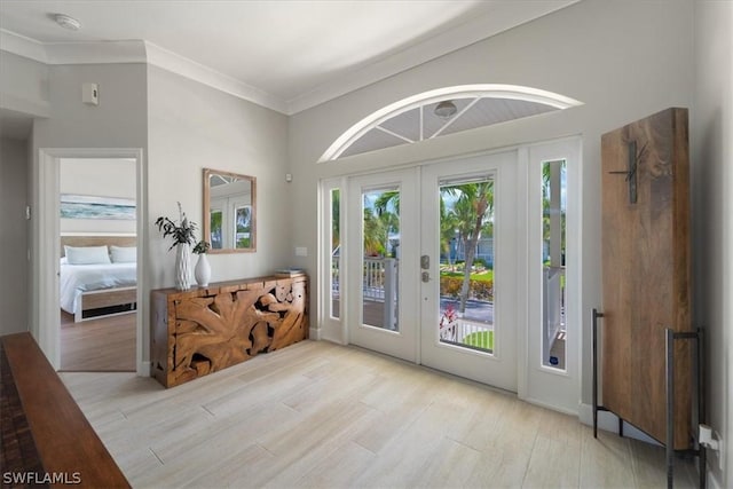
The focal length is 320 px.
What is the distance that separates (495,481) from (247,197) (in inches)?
133

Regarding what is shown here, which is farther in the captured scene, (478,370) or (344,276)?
(344,276)

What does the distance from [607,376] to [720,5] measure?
1.95 metres

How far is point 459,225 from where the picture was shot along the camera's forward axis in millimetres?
2832

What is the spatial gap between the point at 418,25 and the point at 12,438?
3133mm

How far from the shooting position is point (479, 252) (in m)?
2.73

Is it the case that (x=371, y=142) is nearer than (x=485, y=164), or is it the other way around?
(x=485, y=164)

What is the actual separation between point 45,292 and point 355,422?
3.04 metres

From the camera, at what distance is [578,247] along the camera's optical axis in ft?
7.18

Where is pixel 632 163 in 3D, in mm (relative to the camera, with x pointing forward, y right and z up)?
(1714, 1441, 440)

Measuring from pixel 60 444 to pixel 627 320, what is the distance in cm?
242

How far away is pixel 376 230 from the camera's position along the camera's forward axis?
3.43 m

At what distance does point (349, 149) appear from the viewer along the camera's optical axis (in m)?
3.69

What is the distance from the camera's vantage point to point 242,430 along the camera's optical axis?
6.76 ft

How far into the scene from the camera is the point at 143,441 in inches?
76.4

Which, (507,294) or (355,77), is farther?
(355,77)

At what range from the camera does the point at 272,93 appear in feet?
12.3

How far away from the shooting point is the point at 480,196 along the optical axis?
2.71m

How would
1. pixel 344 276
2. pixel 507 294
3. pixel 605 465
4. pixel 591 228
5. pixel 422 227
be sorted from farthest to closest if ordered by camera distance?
pixel 344 276, pixel 422 227, pixel 507 294, pixel 591 228, pixel 605 465

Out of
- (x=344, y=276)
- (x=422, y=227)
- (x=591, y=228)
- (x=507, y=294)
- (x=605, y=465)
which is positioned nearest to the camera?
(x=605, y=465)

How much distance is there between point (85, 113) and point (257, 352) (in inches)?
108

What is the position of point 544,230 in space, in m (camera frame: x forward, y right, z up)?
(2.37, 1.33, 0.10)

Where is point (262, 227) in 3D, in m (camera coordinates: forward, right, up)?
(3.82, -1.25, 0.21)
